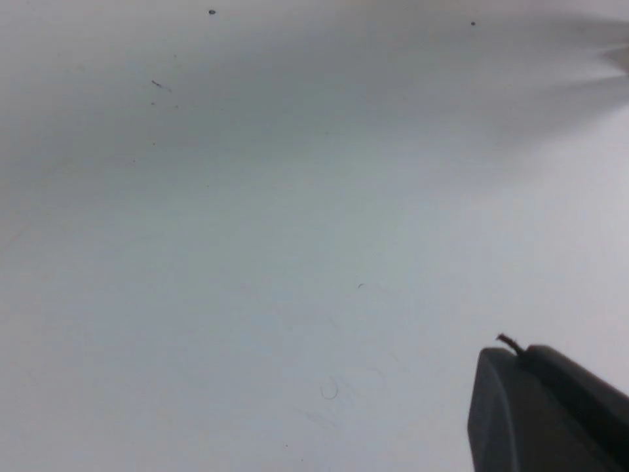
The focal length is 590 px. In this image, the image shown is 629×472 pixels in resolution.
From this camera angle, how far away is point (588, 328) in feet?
1.26

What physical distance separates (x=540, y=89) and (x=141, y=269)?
0.29 m

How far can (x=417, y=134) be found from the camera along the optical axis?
394 mm

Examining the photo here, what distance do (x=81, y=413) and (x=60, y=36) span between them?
0.764 ft

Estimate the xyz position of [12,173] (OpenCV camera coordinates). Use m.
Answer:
(-0.181, -0.038, 0.349)

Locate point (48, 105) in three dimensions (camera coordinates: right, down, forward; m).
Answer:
(-0.164, -0.080, 0.361)

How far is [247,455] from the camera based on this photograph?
0.34 m

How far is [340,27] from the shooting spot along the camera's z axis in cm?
40.2

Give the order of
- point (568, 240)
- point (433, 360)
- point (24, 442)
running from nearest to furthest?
point (24, 442) < point (433, 360) < point (568, 240)

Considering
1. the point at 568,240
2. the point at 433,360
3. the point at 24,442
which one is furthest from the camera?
the point at 568,240

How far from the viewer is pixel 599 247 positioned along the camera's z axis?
15.65 inches

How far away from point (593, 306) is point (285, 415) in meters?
0.21

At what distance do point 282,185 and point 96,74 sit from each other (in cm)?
13.6

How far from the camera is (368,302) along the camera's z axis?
36.6cm

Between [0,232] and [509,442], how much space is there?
0.33 metres

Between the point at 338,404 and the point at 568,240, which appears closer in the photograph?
the point at 338,404

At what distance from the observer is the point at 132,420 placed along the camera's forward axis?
0.33 meters

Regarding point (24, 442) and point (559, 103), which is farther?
point (559, 103)

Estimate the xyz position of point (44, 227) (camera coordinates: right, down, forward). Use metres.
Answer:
(-0.160, -0.005, 0.346)

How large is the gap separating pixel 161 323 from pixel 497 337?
0.21 metres

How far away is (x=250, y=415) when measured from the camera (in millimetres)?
342

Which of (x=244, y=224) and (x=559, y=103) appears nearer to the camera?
(x=244, y=224)

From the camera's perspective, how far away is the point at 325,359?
1.166 feet
